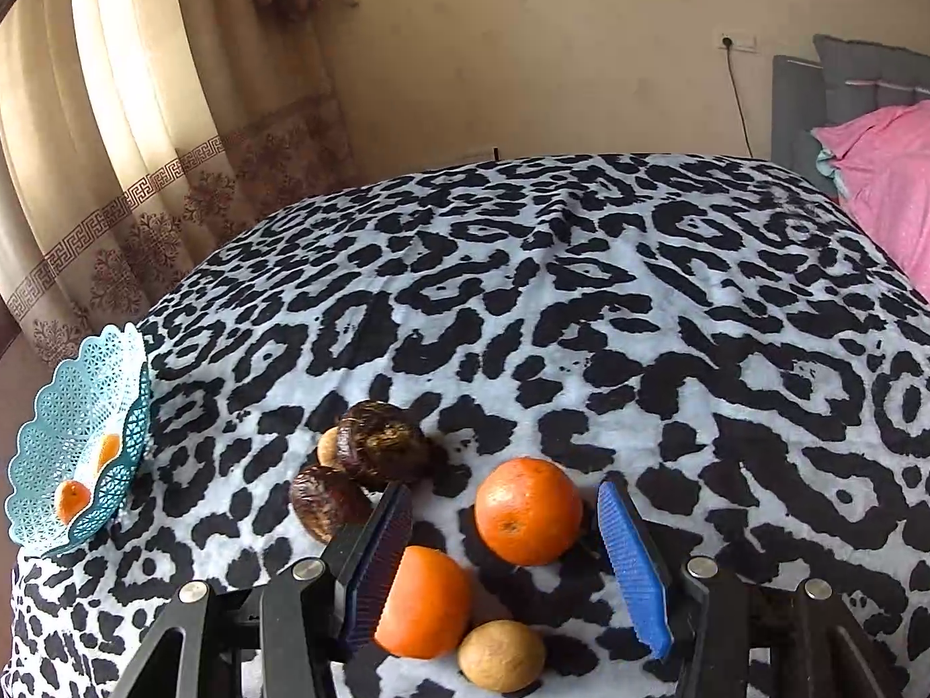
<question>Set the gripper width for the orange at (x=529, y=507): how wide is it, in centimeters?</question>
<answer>Probably around 3.7 cm.</answer>
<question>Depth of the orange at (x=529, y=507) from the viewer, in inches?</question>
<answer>It's 5.1 in away.</answer>
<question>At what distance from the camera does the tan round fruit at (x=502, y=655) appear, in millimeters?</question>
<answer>Estimated at 107 mm.</answer>
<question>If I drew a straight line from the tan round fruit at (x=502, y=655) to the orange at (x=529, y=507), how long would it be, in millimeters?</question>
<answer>Roughly 50 mm.</answer>
